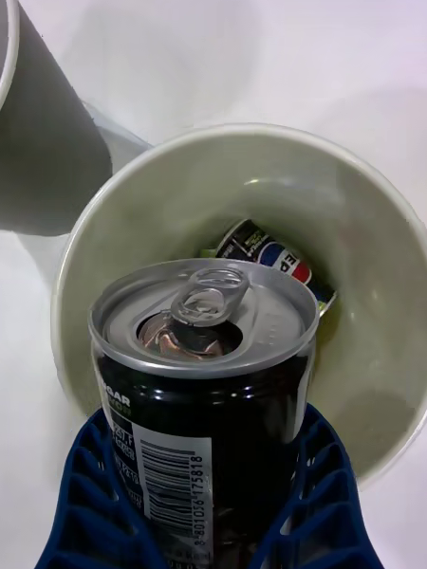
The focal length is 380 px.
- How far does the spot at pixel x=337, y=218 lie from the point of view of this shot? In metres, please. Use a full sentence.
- The spot at pixel x=337, y=218 sits 0.261 m from the camera.
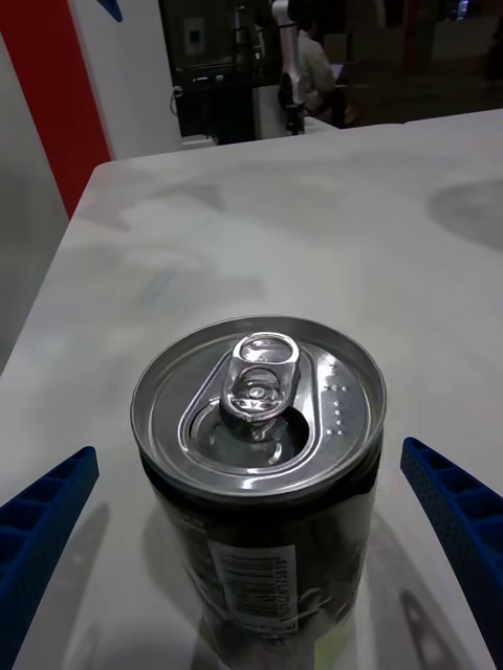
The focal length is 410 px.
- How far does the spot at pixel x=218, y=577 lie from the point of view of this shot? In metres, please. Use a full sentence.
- The spot at pixel x=218, y=577 sits 0.084 m from the camera.
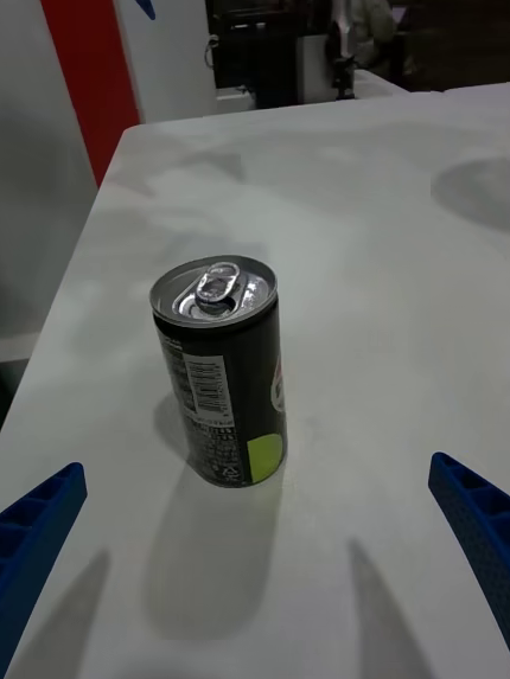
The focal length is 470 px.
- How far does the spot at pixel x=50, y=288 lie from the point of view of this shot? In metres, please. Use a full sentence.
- The spot at pixel x=50, y=288 sits 1.091 m from the camera.
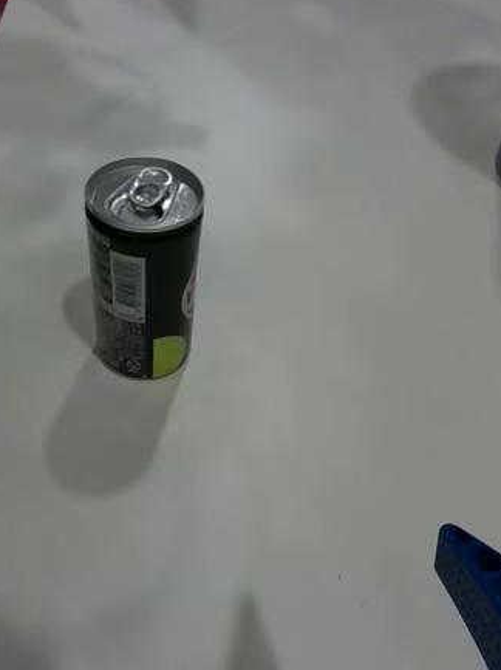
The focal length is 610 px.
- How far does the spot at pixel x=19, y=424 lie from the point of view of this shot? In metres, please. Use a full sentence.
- The spot at pixel x=19, y=424 sits 0.290 m from the camera.
